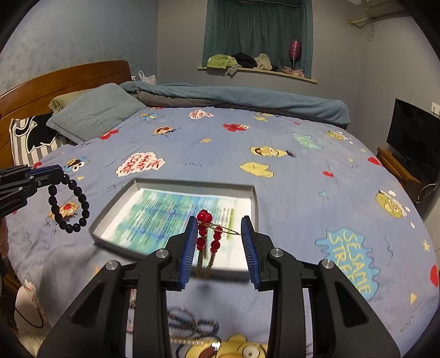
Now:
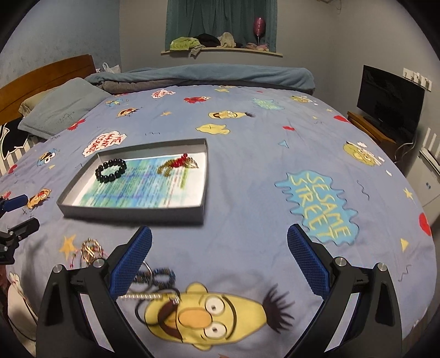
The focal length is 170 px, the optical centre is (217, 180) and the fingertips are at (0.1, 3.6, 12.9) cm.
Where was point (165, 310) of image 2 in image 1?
[205, 354]
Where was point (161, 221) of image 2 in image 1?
[208, 274]
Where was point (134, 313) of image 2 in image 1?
[174, 353]
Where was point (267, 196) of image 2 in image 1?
[307, 255]
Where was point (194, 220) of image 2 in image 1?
[240, 277]
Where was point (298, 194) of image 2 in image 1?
[334, 253]
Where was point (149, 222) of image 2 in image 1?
[195, 274]
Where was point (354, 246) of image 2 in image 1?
[371, 302]
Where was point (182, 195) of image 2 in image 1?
[229, 248]
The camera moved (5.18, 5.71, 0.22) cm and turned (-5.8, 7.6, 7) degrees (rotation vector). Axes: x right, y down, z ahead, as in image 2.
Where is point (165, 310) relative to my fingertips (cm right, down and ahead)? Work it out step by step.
Same point in image 1: (205, 354)
Lens distortion: too large to triangulate
Depth: about 14.3 cm
Right of the camera: about -5.9 cm
Down from the camera: about 14.7 cm
Offset = (right, down, depth) - fingertips = (-5.9, 14.7, 14.3) - (0.1, 3.6, 12.9) = (-6.0, 11.1, 1.4) cm
Between the fingers? no
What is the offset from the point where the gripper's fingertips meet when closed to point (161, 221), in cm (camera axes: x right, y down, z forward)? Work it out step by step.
Same point in image 1: (208, 274)
Lens distortion: too large to triangulate
Depth: about 22.2 cm
Right of the camera: about -7.7 cm
Down from the camera: about 5.6 cm
Offset = (right, down, depth) - fingertips = (-7.7, 5.6, 22.2) - (0.1, 3.6, 12.9) = (-7.8, 2.0, 9.3) cm
Between the fingers? no
